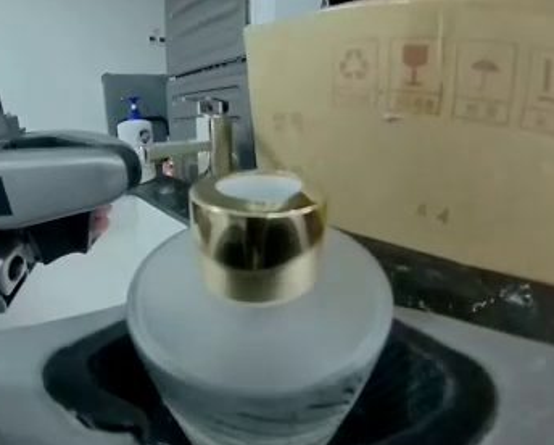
Estimate depth: the surface at (108,73).
155 centimetres
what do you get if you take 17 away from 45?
28
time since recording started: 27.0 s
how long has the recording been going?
it's been going for 27.0 seconds.
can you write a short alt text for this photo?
a frosted container with a shiny gold neck sits in front of a cardboard box, with a sink and tap behind.
Report the depth value at the surface at (298,134).
30 centimetres
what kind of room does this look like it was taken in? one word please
bathroom
Which sits closer to the camera, the black marble sink counter seen at (474,284) or the surface at (194,134), in this frame?
the black marble sink counter seen at (474,284)
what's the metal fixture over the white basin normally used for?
running water for washing
